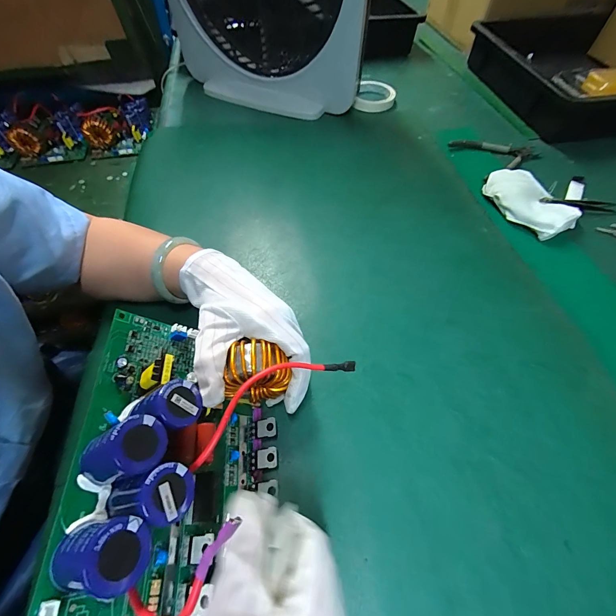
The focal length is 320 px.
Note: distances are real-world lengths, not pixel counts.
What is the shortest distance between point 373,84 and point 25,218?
634 millimetres

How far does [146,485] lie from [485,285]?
38.8 cm

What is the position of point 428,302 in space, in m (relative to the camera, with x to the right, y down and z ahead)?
(0.142, -0.007, 0.376)

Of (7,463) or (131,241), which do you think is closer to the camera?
(7,463)

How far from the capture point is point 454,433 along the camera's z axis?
29.3cm

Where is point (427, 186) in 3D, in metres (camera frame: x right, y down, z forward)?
(0.180, -0.184, 0.479)

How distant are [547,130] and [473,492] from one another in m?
0.64

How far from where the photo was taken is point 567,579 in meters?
0.24

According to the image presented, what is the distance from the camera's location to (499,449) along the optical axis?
0.28m

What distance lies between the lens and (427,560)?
0.795 feet

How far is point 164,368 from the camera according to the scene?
22.0cm

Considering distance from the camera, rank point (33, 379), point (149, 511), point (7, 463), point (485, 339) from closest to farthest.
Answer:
point (149, 511), point (7, 463), point (33, 379), point (485, 339)

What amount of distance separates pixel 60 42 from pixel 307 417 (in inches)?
37.45

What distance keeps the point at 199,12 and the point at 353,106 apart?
30.5 centimetres

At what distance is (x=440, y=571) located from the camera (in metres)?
0.24

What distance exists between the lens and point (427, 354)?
1.108ft

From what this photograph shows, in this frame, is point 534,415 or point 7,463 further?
point 534,415

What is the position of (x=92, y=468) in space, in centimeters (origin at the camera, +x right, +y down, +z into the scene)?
(-12.8, 9.5, 19.0)

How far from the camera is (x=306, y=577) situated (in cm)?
16.4

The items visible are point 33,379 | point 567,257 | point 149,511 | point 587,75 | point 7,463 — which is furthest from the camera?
point 587,75

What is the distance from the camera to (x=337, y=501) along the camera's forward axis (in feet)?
0.85

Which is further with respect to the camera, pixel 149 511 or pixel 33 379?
pixel 33 379

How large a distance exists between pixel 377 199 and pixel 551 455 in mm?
365
